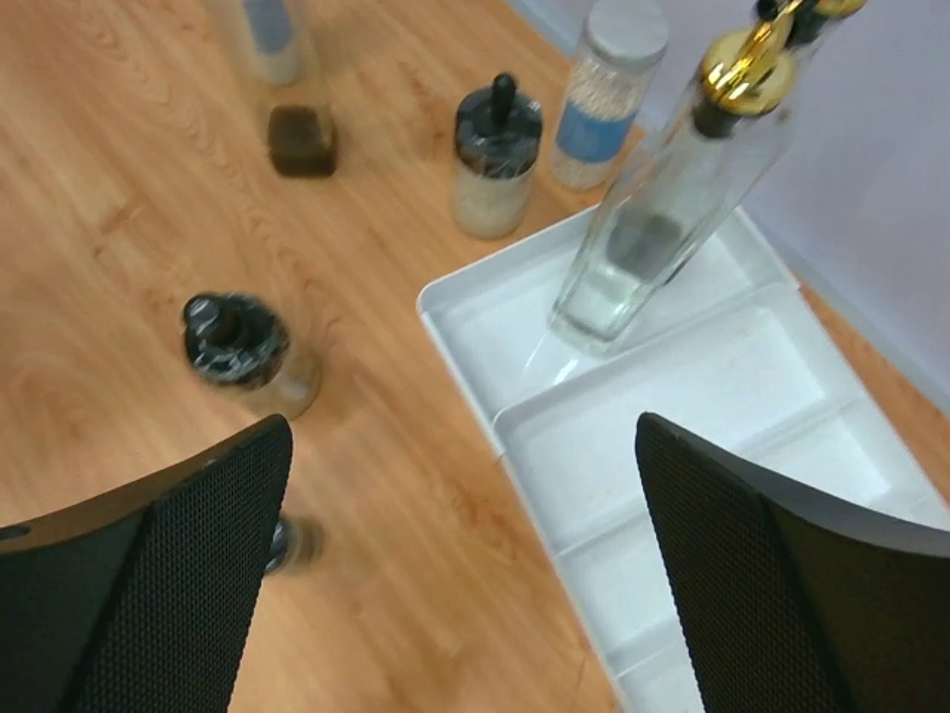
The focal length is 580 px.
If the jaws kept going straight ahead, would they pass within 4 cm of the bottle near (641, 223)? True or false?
False.
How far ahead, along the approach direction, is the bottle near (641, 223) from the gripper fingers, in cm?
~16.4 cm.
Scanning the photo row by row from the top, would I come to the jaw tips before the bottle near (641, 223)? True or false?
False.
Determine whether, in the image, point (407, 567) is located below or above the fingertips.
Below.
